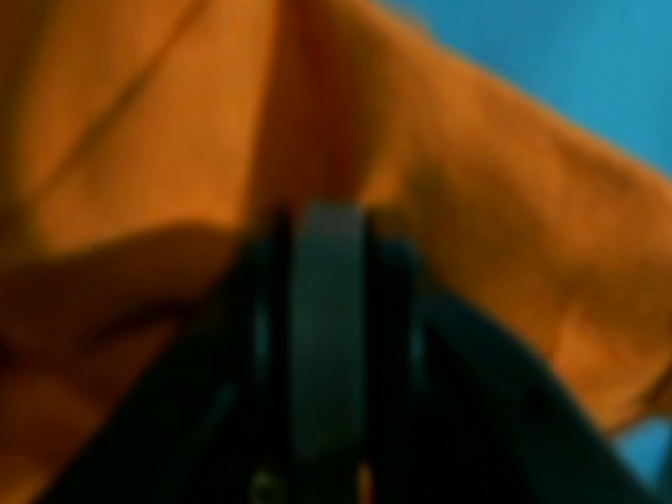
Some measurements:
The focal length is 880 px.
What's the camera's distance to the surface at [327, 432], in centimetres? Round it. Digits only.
9
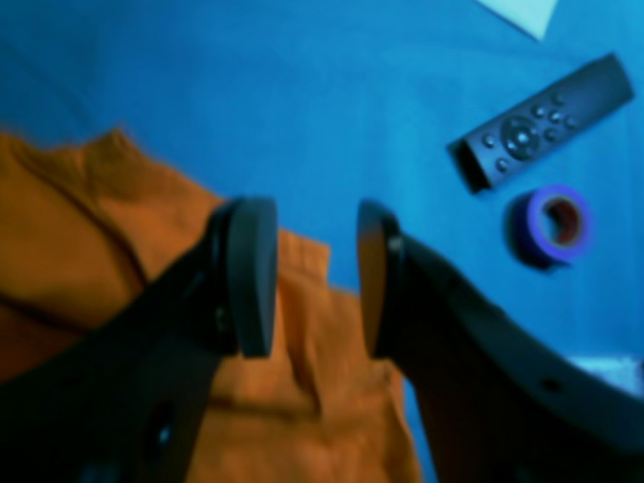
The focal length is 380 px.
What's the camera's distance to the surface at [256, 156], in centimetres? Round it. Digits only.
21
